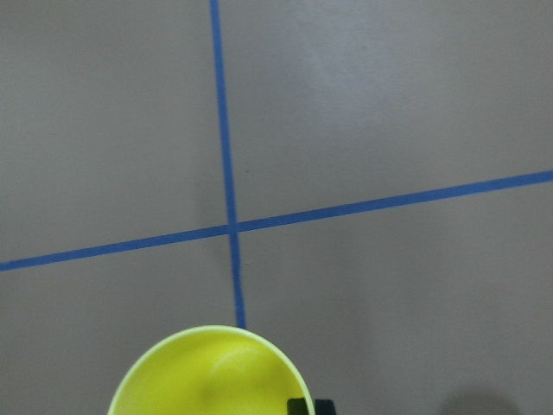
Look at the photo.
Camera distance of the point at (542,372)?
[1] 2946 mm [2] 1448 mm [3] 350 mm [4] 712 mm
[3] 350 mm
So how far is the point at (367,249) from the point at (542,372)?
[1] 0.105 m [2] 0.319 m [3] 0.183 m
[3] 0.183 m
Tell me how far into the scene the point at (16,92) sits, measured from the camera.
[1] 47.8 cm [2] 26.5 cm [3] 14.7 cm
[1] 47.8 cm
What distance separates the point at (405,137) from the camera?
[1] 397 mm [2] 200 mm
[1] 397 mm
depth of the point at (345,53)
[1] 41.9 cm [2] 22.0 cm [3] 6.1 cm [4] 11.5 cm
[1] 41.9 cm
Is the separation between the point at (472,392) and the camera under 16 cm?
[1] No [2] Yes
[1] No
